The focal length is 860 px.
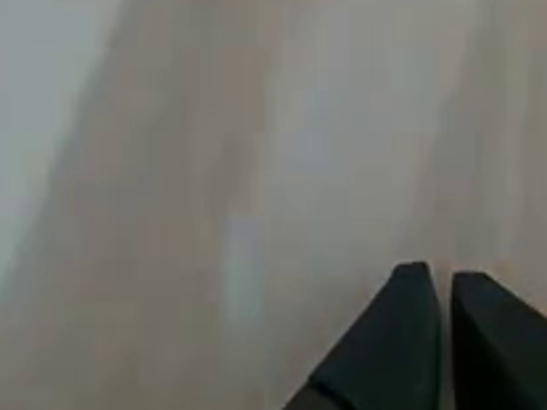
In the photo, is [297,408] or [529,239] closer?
[297,408]

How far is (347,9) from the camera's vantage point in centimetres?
10.7

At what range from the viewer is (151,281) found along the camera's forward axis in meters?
0.108

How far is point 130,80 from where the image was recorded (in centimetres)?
10.6

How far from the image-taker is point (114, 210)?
4.23 inches

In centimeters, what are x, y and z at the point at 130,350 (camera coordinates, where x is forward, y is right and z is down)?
(10.8, -1.7, 1.8)

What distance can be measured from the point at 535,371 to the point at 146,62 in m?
0.059

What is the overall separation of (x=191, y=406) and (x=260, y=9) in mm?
49

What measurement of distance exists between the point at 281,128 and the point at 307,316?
2.3 centimetres

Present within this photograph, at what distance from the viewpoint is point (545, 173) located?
0.352 feet

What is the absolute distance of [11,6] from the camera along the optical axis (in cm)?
10.6

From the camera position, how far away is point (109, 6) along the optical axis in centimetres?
10.6

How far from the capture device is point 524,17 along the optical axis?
0.355ft

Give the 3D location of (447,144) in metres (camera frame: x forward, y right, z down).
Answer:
(0.107, 0.022, -0.008)

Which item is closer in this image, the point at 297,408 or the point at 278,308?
the point at 297,408

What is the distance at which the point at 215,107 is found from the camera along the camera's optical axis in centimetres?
10.7

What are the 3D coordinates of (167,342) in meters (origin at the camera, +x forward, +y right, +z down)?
(0.108, -0.013, 0.017)

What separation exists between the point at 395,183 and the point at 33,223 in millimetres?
45

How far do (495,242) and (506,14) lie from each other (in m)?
0.030
